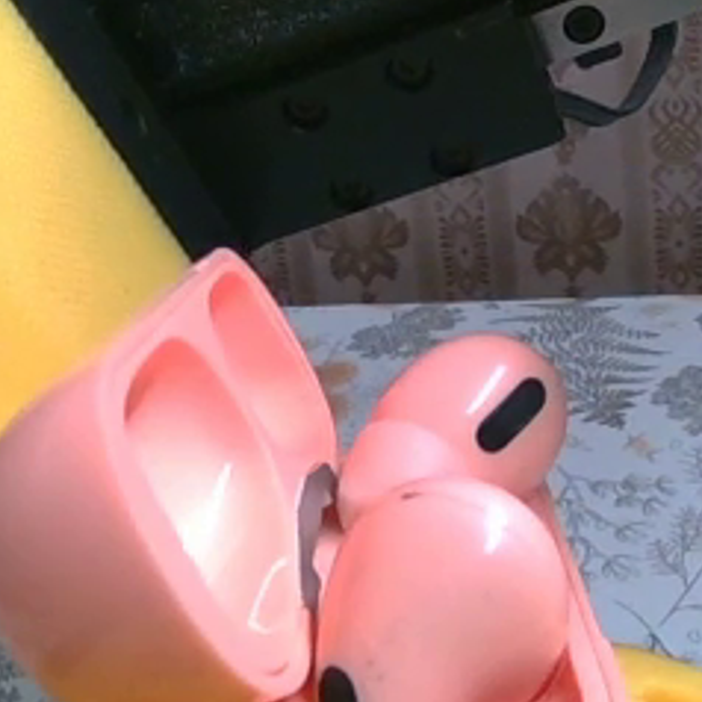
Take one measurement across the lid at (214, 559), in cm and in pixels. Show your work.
True span ≈ 2.1 cm
Endpoints: (65, 381), (308, 671)
Span in pixels = √((308 − 65)² + (671 − 381)²) = 378 px
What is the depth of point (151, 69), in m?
0.161
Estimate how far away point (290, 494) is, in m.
0.079
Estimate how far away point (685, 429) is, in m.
0.549
